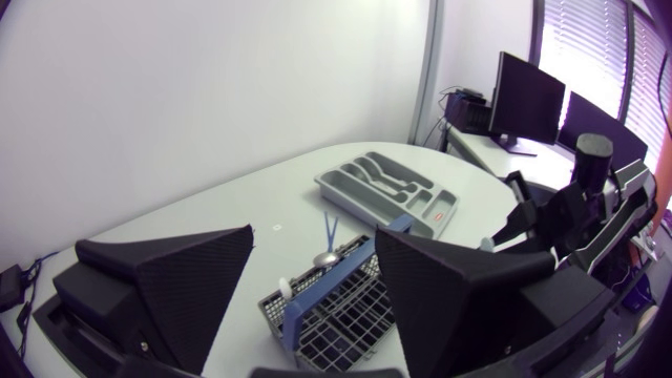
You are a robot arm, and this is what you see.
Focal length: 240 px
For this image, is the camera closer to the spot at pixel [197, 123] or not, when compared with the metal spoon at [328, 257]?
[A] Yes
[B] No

B

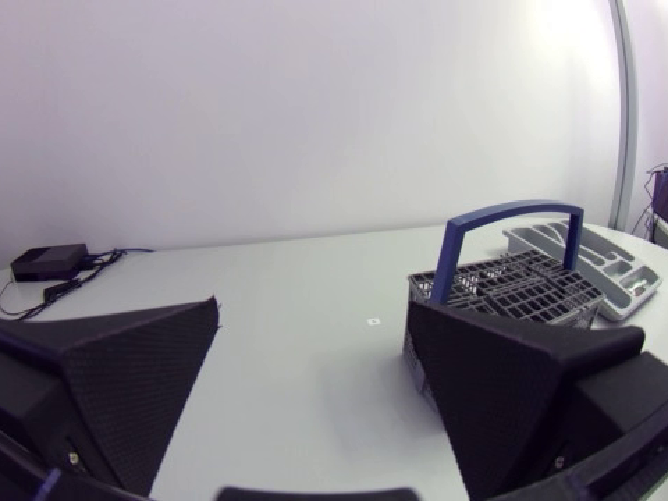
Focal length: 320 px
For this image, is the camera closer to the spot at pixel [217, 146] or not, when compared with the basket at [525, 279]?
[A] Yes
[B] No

B

